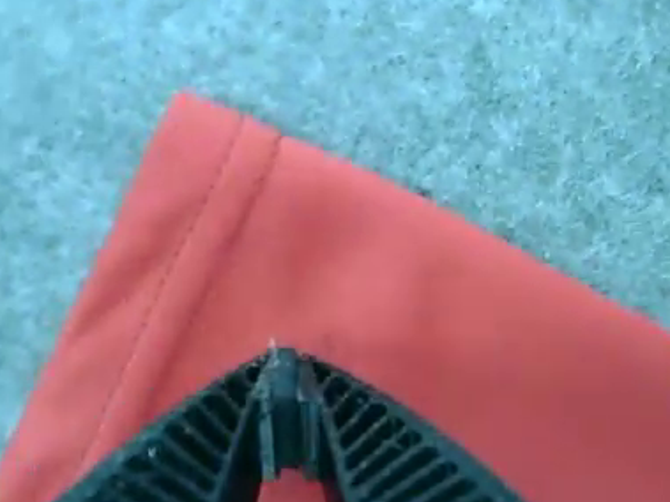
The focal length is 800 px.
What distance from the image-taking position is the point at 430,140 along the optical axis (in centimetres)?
14.5

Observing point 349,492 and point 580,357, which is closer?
point 349,492

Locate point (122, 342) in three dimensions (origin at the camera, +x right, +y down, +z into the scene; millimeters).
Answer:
(-35, 15, 133)

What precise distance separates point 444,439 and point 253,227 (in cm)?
5.2

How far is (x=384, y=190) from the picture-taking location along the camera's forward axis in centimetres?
14.4

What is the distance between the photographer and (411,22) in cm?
14.5

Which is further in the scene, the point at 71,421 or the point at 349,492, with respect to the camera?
the point at 71,421

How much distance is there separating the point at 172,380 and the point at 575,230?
77 mm

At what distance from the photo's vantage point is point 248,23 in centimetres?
14.1

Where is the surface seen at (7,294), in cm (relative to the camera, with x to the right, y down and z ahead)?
(-5.5, 0.7, 13.6)

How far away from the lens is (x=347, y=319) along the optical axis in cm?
14.0

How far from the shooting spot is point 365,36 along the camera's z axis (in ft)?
0.472

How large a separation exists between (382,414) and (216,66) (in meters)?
0.067

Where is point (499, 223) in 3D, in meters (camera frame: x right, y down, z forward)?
(0.030, -0.005, 0.147)

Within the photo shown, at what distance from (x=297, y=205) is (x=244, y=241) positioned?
11 mm

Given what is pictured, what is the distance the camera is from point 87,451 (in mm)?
132

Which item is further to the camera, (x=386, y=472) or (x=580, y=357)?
(x=580, y=357)

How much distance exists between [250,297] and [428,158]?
0.133 ft

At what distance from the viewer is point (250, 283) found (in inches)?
5.42

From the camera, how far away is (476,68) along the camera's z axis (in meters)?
0.146

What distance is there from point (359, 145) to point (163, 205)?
36mm
